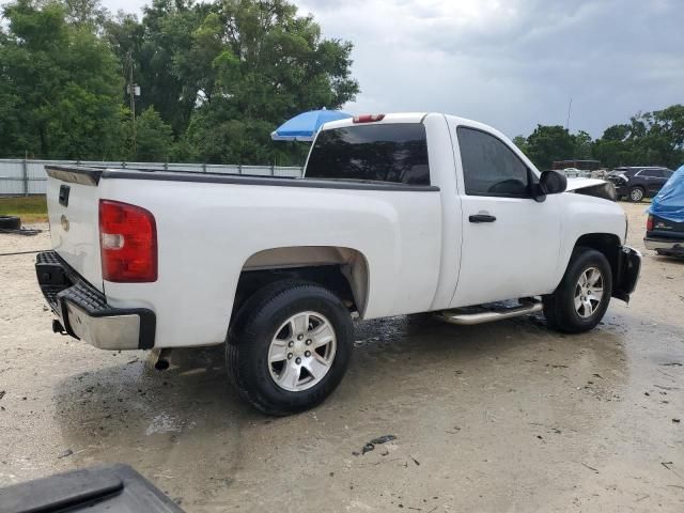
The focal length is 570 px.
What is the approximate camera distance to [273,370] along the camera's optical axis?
354 cm

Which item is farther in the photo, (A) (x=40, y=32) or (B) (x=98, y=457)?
(A) (x=40, y=32)

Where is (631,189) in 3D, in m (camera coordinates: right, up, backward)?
(13.84, 3.20, -27.20)

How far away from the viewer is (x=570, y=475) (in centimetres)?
304

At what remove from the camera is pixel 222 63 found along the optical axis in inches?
1307

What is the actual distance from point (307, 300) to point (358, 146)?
1.80 metres

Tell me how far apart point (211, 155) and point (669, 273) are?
29.2m

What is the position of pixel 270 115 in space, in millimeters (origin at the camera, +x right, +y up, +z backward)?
(-4370, 8642, -34938)

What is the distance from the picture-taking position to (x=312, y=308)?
357 cm

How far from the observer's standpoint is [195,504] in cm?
273

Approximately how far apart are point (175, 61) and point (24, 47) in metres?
11.9

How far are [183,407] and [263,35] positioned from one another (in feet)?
113

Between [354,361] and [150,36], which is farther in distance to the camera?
[150,36]

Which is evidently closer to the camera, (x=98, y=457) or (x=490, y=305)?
(x=98, y=457)

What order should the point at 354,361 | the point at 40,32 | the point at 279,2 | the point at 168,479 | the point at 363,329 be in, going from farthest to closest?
the point at 279,2, the point at 40,32, the point at 363,329, the point at 354,361, the point at 168,479

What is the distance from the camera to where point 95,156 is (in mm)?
30297

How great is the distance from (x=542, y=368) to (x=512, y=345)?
597 mm

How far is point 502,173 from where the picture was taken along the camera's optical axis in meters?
4.73

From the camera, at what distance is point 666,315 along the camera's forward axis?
6.61 meters

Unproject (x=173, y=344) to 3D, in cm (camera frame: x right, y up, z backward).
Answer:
(-93, -49, -313)

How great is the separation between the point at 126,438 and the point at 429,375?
7.35 ft

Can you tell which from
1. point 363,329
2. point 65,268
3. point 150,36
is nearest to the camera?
point 65,268

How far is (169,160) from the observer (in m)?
37.8
